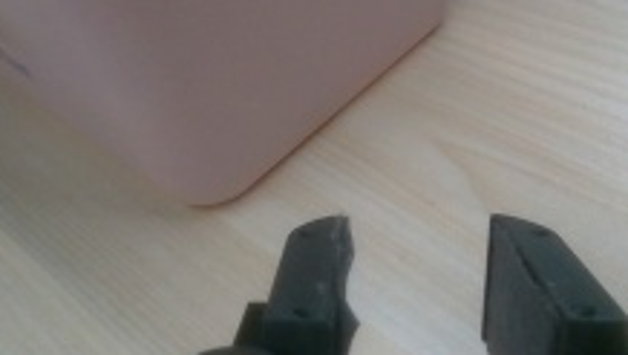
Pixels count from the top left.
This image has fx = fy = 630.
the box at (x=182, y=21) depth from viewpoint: 7in
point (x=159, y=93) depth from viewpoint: 7in
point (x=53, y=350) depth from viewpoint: 7in
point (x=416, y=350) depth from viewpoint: 7in
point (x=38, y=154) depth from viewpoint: 10in
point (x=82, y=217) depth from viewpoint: 9in
